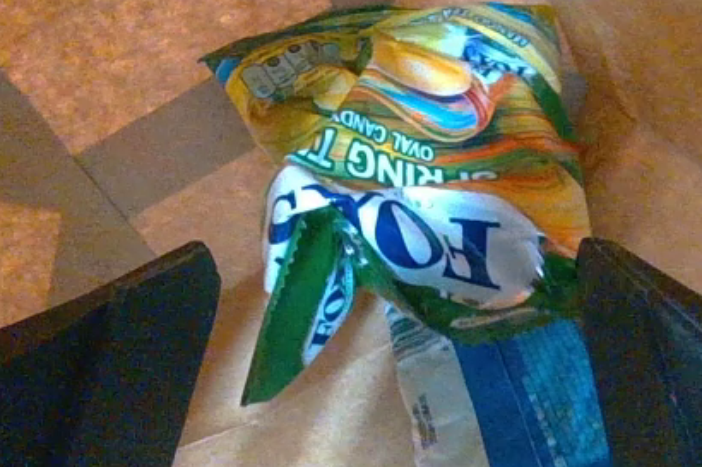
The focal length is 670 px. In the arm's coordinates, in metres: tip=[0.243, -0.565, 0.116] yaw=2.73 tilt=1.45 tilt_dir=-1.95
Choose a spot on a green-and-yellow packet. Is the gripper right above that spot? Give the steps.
Green-and-yellow packet: pixel (422, 163)
Spot straight below the gripper: (433, 309)
Gap right in the image ~ -0.001 m
Gap up in the image ~ 0.041 m
Image right, in the arm's axes = (cos(yaw), sin(yaw)) = (cos(2.73), sin(2.73)) = (-0.916, 0.400)
Image up, in the arm's axes = (-sin(yaw), cos(yaw)) = (-0.400, -0.916)
Move = gap right * image right + gap up * image up = -0.001 * (-0.916, 0.400) + 0.041 * (-0.400, -0.916) = (-0.015, -0.038) m
New position = tip + move = (0.243, -0.565) + (-0.015, -0.038) = (0.228, -0.603) m
Length of the move = sqrt((-0.015)**2 + (-0.038)**2) = 0.041 m
Lined up (within 0.02 m)? 0.041 >= 0.02, so no
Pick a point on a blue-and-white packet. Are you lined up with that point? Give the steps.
Blue-and-white packet: pixel (516, 437)
Spot straight below the gripper: (433, 309)
Gap right in the image ~ 0.016 m
Gap up in the image ~ -0.029 m
Image right, in the arm's axes = (cos(yaw), sin(yaw)) = (cos(2.73), sin(2.73)) = (-0.916, 0.400)
Image up, in the arm's axes = (-sin(yaw), cos(yaw)) = (-0.400, -0.916)
Move = gap right * image right + gap up * image up = 0.016 * (-0.916, 0.400) + (-0.029) * (-0.400, -0.916) = (-0.003, 0.033) m
New position = tip + move = (0.243, -0.565) + (-0.003, 0.033) = (0.240, -0.532) m
Length of the move = sqrt((-0.003)**2 + 0.033**2) = 0.033 m
Lined up (within 0.02 m)? 0.033 >= 0.02, so no
